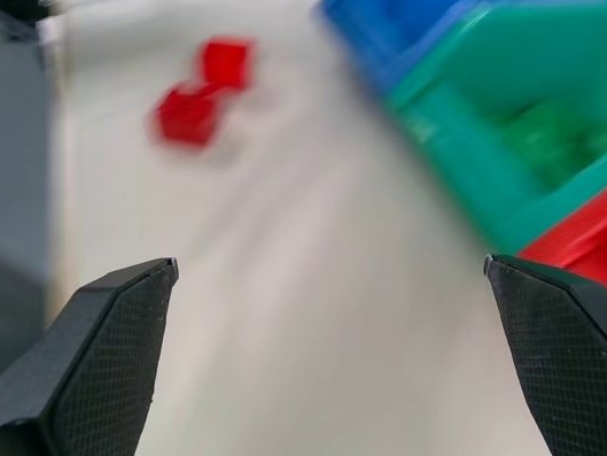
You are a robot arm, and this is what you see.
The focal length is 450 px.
**Question:** Where along the depth axis is point 499,298, counting from the camera in cm? Leave out the unit.
**Answer:** 9.7

**Question:** What's the distance to point 140,401 from the camera position in cm? Leave out the unit.
**Answer:** 8.0

**Question:** I'd like to know which is nearer the camera: point 92,360 or point 427,133.
**Answer:** point 92,360

**Question:** Is point 216,221 nearer the camera than point 113,409, or is it the reverse?
**Answer:** point 113,409

**Question:** Estimate how far from the lens point 144,337 is. [cm] Leave out the unit.
**Answer:** 8.3

**Question:** What's the 3D distance point 144,337 to point 499,298 in cm? Leave out the unit.
**Answer:** 7.4

